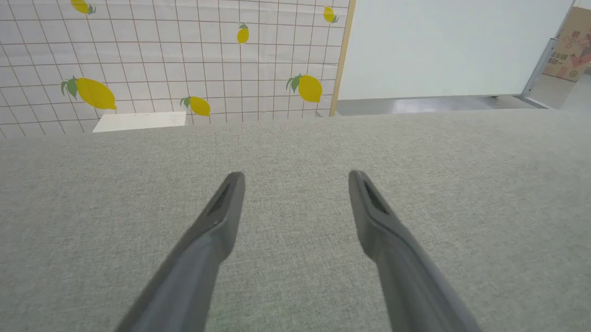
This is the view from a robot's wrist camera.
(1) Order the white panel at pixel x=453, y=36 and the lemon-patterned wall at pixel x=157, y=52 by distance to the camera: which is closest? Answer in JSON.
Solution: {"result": "lemon-patterned wall"}
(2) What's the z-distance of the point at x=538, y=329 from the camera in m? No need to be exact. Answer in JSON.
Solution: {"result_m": 0.14}
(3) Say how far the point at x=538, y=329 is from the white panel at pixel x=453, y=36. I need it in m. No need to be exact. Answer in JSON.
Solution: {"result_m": 1.26}
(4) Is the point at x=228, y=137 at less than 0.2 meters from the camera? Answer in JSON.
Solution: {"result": false}
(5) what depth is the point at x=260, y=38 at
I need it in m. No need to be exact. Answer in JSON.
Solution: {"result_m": 0.70}
